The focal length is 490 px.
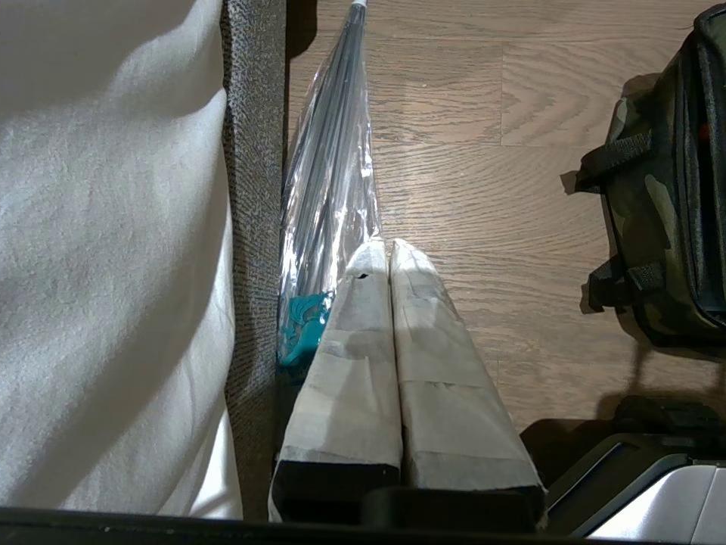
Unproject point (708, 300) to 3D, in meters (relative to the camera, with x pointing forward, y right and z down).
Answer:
(0.456, 0.314, 0.025)

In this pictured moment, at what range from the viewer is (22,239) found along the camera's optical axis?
0.11 m

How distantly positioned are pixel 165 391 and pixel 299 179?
1.339 feet

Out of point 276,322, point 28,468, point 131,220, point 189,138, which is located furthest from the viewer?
point 276,322

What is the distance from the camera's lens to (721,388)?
605mm

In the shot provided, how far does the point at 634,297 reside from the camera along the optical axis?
0.56 m

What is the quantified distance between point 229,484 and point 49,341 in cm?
17.0

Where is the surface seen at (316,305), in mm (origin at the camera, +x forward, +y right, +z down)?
(513, -49, 35)

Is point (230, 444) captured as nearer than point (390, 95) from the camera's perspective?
Yes

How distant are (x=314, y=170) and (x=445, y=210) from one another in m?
0.17

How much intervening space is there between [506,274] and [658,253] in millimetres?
160

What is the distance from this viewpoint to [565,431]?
1.961ft

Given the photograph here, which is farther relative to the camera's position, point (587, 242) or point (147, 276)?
point (587, 242)

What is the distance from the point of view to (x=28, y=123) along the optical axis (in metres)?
0.11

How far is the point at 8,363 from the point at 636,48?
729mm

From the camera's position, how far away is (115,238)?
14.2cm

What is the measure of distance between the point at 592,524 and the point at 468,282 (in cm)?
30.6

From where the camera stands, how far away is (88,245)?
130mm

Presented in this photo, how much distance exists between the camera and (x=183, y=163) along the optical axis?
20.2cm

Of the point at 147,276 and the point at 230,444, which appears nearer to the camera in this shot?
the point at 147,276

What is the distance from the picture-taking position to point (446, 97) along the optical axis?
61.2 centimetres

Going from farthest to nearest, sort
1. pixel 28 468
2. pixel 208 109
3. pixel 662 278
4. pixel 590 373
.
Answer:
pixel 590 373 > pixel 662 278 > pixel 208 109 > pixel 28 468

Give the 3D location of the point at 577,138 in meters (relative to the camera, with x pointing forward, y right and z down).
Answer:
(0.615, 0.263, -0.165)
